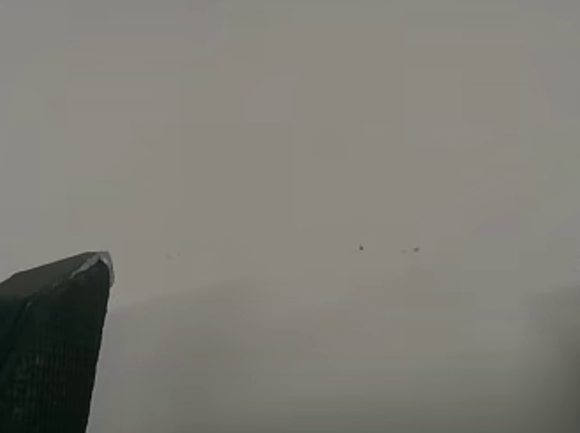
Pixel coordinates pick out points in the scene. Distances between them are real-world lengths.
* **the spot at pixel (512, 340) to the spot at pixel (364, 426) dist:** 26 mm
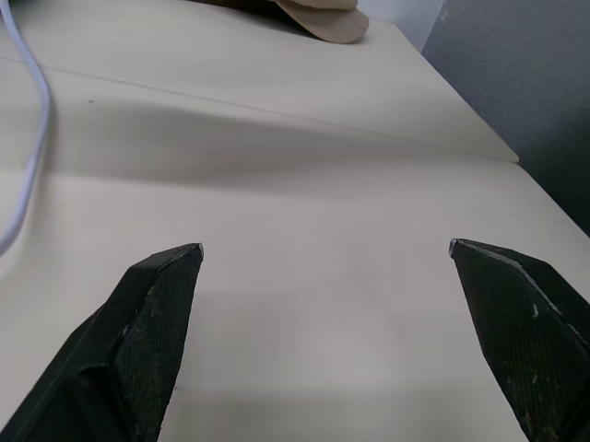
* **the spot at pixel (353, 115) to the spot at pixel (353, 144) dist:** 51 mm
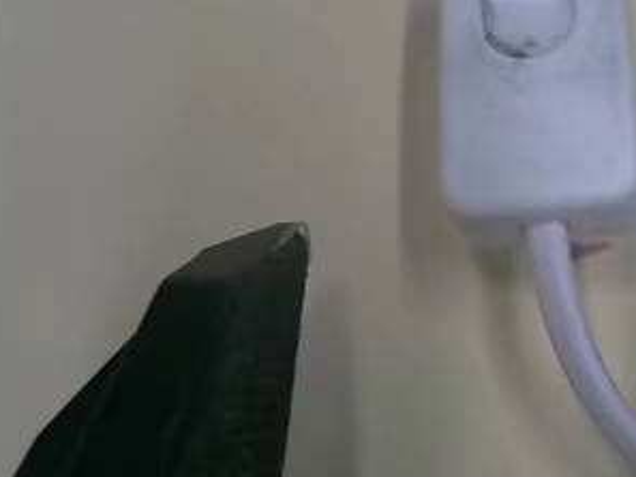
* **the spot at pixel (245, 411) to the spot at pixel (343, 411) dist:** 50 mm
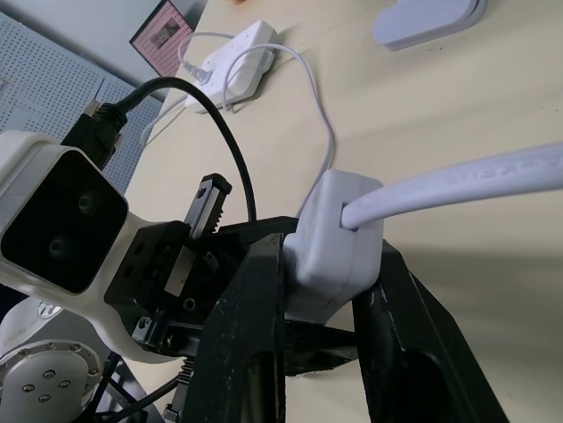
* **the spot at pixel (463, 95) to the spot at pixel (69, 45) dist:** 1201 mm
